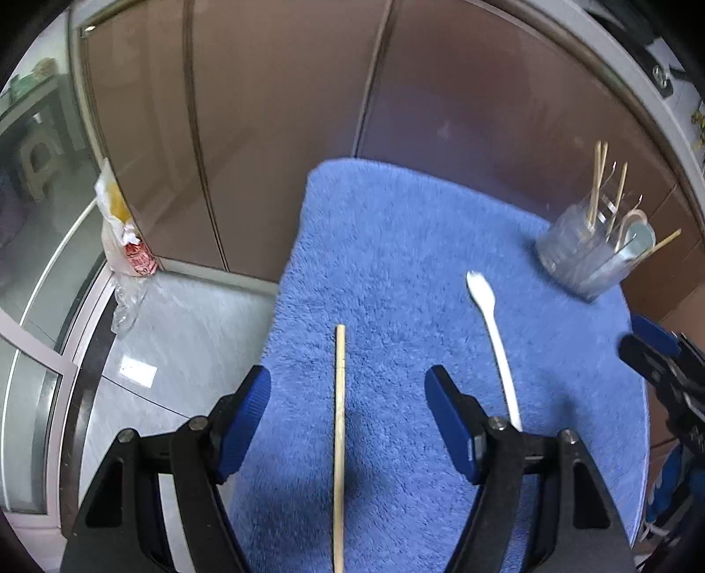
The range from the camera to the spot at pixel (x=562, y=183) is 11.4 inches.
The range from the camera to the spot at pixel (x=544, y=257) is 10.9 inches.
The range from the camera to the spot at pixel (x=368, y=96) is 10.4 inches.
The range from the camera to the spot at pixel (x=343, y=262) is 9.3 inches.
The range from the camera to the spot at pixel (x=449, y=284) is 9.6 inches.
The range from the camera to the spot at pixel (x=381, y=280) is 9.2 inches.
